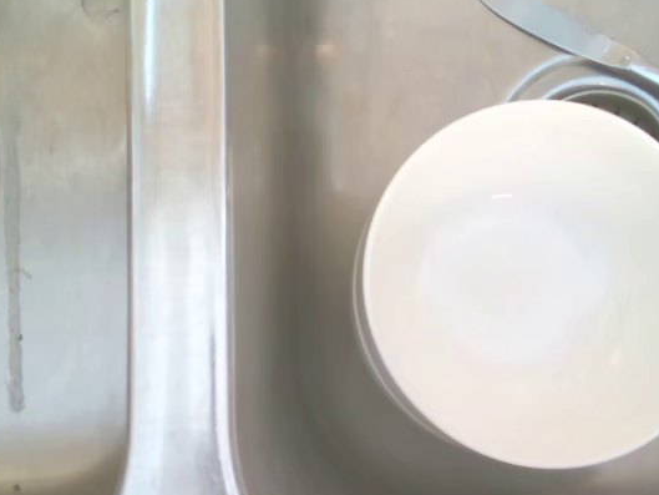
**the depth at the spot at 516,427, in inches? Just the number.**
11.9

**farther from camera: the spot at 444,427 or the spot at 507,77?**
spot at 507,77

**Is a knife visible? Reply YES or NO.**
YES

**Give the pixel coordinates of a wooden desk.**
Not found

